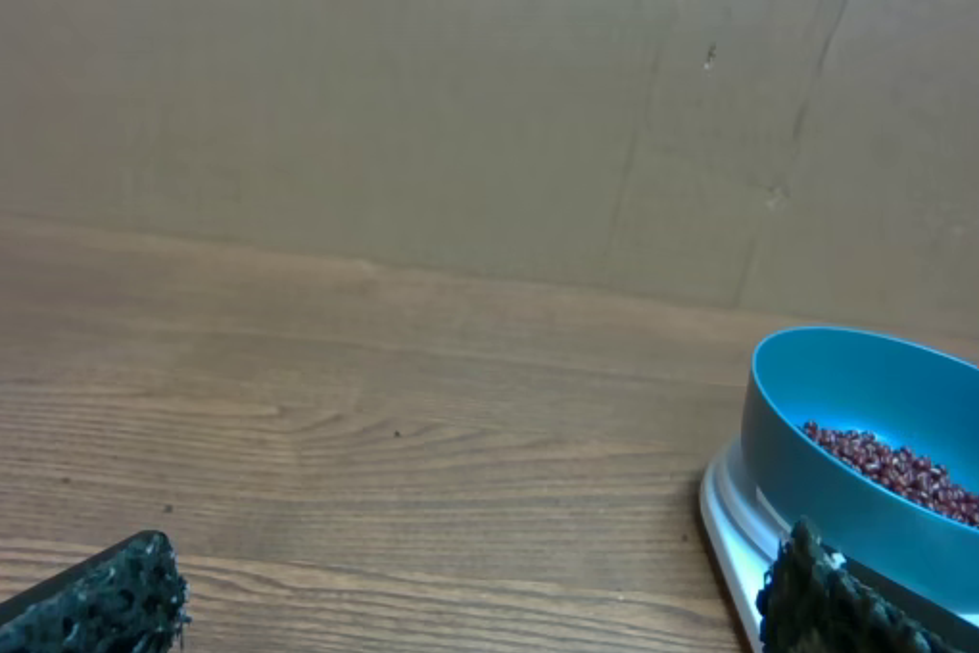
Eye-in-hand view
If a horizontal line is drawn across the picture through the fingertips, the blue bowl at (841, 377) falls above it.
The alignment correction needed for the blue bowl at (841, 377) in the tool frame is 21.0 centimeters right and 10.5 centimeters down.
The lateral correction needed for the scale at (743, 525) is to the right.
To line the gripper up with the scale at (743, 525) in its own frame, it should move 13.1 centimeters right and 14.9 centimeters down.
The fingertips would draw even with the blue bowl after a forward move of 25.2 centimeters.
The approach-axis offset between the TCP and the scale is 17.4 centimeters.
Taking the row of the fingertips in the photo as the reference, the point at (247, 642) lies below it.
